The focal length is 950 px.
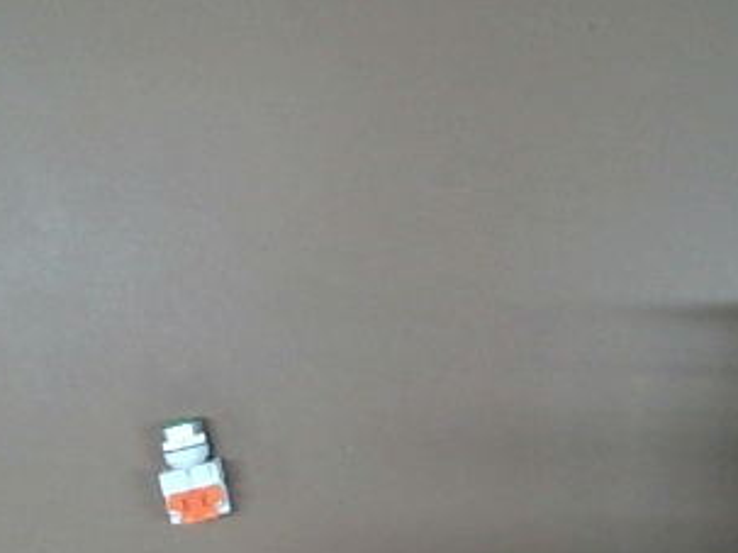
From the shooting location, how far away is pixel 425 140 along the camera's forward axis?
2.037ft

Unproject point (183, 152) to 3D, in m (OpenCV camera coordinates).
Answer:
(-0.118, -0.078, 0.609)

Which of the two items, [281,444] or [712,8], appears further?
[712,8]

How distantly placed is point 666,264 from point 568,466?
0.146 meters

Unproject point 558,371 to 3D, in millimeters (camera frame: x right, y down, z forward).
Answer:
(123, 63, 618)

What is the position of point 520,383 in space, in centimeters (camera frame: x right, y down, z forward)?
(9.8, 7.0, 61.5)

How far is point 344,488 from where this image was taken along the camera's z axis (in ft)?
1.977

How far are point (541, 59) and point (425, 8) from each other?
0.082 metres

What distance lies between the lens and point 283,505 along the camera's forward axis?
59.9cm

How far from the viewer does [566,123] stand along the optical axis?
24.74 inches

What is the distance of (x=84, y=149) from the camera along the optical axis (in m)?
0.604

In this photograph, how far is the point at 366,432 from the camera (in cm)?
60.6

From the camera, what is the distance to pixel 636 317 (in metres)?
0.624

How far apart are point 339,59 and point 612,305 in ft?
0.777

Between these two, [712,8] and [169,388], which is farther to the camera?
[712,8]

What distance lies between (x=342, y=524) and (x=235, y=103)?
0.279 m

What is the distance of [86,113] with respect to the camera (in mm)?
605

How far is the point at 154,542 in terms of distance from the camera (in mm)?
591

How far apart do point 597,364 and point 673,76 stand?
19.2 cm

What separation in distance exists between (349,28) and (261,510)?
1.031ft
